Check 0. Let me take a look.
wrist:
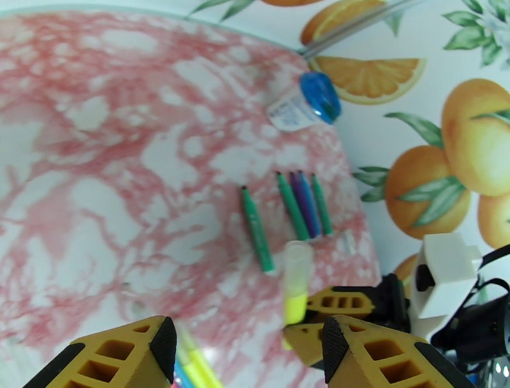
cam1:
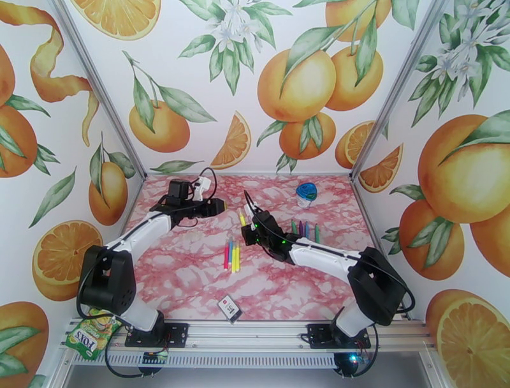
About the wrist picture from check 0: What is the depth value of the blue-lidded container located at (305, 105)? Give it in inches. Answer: 15.7 inches.
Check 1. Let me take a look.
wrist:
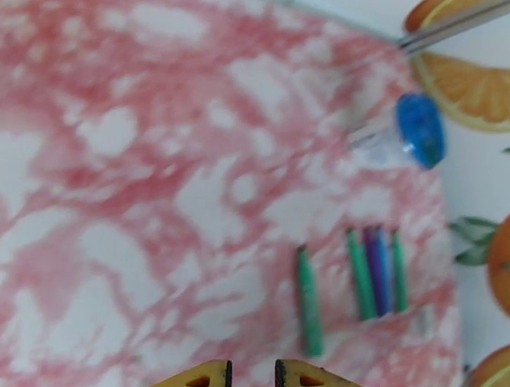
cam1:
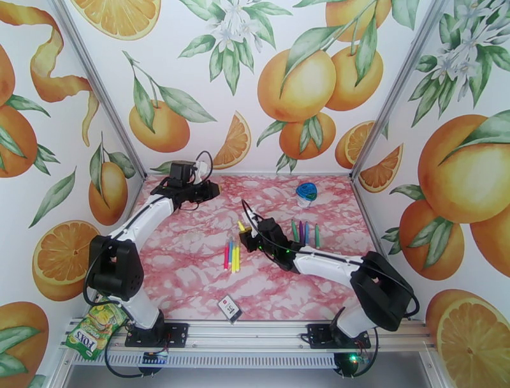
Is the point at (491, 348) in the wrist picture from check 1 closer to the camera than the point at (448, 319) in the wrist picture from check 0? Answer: No.
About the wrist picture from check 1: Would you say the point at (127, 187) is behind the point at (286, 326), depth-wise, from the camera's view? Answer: No.
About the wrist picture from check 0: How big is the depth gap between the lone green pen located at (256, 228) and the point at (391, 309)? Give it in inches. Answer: 7.0 inches.
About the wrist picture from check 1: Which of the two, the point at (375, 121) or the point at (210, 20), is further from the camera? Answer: The point at (375, 121).
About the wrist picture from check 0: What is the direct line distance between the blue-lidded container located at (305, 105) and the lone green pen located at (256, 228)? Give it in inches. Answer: 8.0 inches.
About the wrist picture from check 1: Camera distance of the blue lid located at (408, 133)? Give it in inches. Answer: 15.8 inches.
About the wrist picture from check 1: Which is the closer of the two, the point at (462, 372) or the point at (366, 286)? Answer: The point at (366, 286).
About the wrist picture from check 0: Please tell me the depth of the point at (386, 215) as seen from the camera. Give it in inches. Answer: 27.9 inches.
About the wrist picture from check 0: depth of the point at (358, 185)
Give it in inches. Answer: 29.3 inches.
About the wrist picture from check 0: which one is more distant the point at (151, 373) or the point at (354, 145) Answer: The point at (354, 145).
